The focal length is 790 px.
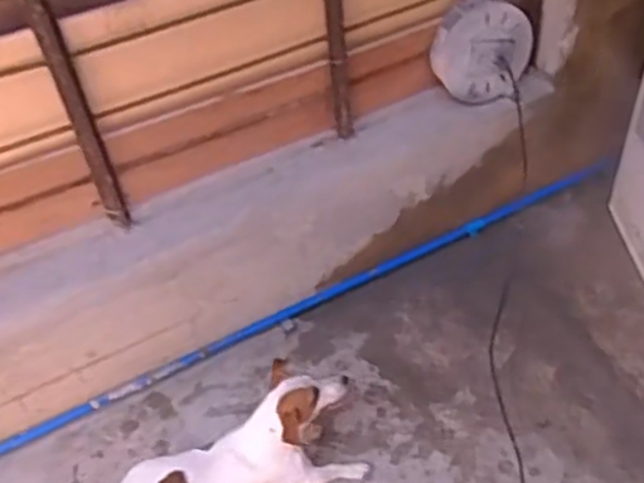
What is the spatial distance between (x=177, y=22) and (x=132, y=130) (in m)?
0.228

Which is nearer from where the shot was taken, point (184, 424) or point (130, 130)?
point (130, 130)

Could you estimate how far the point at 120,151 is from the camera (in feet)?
5.265

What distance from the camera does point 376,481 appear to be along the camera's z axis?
1670 mm

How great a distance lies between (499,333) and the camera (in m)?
1.905

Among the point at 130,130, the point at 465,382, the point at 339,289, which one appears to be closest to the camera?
the point at 130,130

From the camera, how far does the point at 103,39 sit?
1440mm

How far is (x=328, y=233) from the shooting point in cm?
192.2

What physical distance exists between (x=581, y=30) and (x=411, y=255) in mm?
682

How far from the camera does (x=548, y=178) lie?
2.067 m

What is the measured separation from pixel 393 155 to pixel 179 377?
73.3cm

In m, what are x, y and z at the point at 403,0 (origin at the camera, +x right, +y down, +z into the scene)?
(0.174, -0.496, 1.661)

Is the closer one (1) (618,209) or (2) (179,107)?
(2) (179,107)

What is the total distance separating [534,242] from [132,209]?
1026 millimetres

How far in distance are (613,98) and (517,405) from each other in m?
0.812

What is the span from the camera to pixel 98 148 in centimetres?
158.1

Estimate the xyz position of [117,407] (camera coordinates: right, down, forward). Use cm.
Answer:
(-46.9, 39.0, 188.5)

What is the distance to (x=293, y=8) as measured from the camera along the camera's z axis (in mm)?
1576

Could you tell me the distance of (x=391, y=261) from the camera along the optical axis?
6.648 feet

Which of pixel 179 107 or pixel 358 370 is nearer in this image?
pixel 179 107

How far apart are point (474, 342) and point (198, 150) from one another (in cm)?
78.6

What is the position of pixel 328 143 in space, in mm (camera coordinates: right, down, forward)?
(19, -219, 1807)

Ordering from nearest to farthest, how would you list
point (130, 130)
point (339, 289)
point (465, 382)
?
1. point (130, 130)
2. point (465, 382)
3. point (339, 289)
